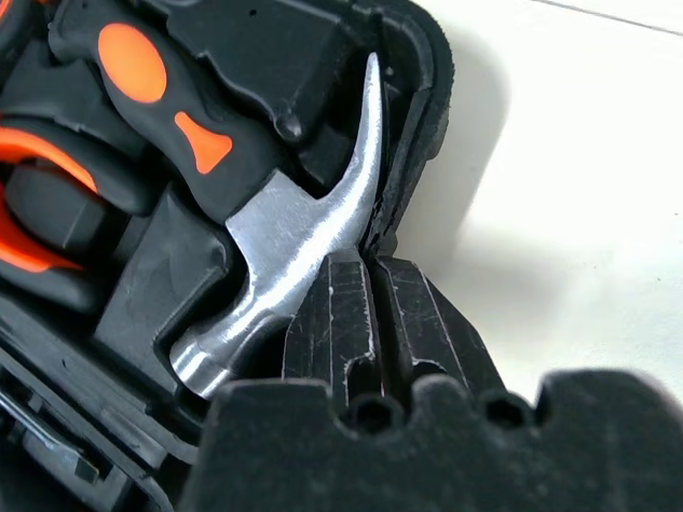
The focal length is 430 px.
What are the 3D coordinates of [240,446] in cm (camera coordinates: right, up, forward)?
(-1.2, -2.3, 5.2)

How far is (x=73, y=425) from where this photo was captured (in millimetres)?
134

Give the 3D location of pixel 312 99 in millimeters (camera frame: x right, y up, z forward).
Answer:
(-8, 44, 118)

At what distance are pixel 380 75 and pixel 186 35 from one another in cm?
6.2

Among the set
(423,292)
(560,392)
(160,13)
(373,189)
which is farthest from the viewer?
(160,13)

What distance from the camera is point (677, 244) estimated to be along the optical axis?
111 mm

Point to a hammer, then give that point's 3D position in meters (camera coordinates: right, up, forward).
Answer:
(299,240), at (-0.011, 0.004, 0.112)

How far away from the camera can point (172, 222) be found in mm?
125

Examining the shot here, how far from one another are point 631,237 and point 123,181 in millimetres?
147

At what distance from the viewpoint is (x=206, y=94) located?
4.87 inches

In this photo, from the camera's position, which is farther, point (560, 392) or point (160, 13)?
point (160, 13)

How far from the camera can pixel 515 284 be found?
0.119m

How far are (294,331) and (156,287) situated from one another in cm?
6.5

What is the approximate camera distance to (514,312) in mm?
118

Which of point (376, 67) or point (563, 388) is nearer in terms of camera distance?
point (563, 388)

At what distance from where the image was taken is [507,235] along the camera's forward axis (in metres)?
0.120

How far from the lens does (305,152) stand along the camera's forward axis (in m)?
0.122
